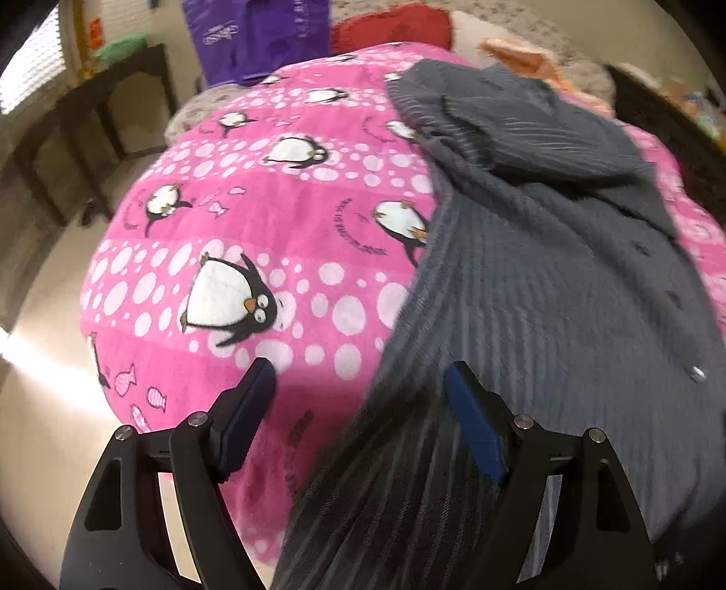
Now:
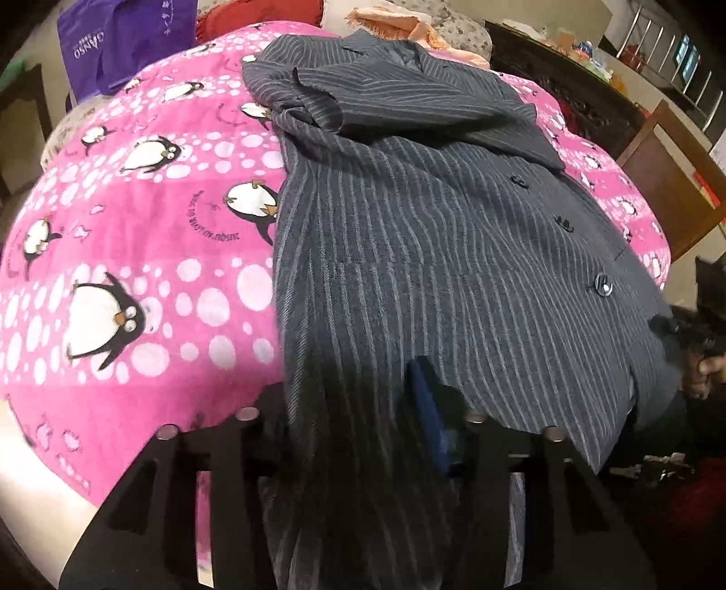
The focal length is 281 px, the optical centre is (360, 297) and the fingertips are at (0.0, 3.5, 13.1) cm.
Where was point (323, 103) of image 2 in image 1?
[471, 136]
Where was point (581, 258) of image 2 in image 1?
[686, 338]
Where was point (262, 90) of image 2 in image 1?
[410, 111]
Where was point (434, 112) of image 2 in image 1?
[574, 164]
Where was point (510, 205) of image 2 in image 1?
[633, 273]
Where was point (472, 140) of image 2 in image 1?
[604, 197]
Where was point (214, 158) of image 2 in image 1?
[363, 170]
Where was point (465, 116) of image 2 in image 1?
[600, 172]
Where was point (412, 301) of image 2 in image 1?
[541, 350]
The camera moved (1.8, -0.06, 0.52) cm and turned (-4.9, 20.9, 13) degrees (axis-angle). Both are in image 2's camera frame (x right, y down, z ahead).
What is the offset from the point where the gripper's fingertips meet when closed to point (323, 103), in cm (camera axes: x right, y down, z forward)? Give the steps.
Match in image 1: (471, 136)
Lens distortion: too large to triangulate
Estimated depth ≈ 18.0 cm
Right of the camera ≈ -2.8 cm
Down from the camera ≈ -15.2 cm
From the fingertips = (right, down, depth) − fingertips = (-2.8, -15.2, 18.0) − (0.0, 3.5, 13.1) = (-2.8, -18.7, 4.9) cm
Would closing now pinch that exact spot? no
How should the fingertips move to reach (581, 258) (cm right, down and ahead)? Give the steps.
Match in image 1: (686, 338)
Lens distortion: too large to triangulate
Estimated depth ≈ 17.6 cm
Right of the camera ≈ 18.3 cm
Down from the camera ≈ -3.3 cm
From the fingertips = (right, down, depth) − fingertips = (18.3, -3.3, 17.6) − (0.0, 3.5, 13.1) = (18.3, -6.8, 4.5) cm
Would closing now pinch that exact spot? no
